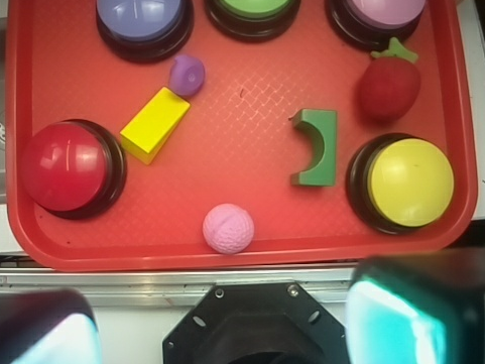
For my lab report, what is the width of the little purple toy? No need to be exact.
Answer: 1 inch
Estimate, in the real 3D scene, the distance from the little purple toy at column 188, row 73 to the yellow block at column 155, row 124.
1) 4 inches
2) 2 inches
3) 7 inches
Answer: 2) 2 inches
